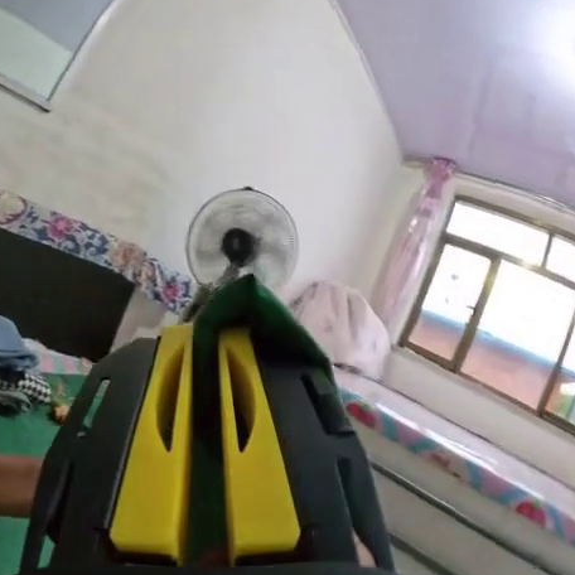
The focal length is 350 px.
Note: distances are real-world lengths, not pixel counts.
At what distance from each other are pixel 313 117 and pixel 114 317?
2009 millimetres

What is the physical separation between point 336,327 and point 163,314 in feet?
4.643

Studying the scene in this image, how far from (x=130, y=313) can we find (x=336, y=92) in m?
2.313

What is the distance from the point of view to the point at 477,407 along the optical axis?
315.3 centimetres

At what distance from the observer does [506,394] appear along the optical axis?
318.1 centimetres

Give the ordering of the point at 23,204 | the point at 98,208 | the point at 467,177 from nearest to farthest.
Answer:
1. the point at 23,204
2. the point at 98,208
3. the point at 467,177

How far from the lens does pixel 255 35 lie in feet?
6.175

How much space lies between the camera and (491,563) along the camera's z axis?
1.047 m

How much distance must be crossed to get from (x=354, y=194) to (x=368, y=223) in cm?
48.8

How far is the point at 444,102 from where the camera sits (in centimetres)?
290.9

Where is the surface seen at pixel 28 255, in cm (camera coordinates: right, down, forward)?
(-95.2, -14.9, 108.4)

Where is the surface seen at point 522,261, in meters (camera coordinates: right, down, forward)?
(2.476, -0.328, 3.355)

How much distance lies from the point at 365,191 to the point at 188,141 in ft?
6.961

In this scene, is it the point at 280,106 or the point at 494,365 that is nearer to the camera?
the point at 280,106

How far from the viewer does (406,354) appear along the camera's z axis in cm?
358.0

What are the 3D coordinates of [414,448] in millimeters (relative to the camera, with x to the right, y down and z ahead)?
(552, 641, 1345)

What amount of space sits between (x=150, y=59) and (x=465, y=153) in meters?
3.155

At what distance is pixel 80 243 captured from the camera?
125.4 cm

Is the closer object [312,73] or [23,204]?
[23,204]

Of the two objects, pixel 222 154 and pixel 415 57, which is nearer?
pixel 222 154

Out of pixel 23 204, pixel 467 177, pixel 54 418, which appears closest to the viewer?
pixel 54 418

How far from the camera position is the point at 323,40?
238.4 centimetres

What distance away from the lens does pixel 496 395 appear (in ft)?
10.301
